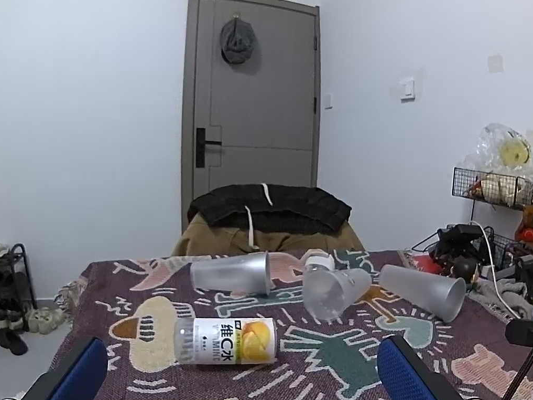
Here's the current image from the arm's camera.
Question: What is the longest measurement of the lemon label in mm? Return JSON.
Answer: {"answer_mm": 102}

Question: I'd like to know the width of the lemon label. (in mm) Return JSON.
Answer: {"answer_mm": 59}

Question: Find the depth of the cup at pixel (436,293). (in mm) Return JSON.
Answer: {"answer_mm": 505}

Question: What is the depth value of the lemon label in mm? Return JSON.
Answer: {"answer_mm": 388}

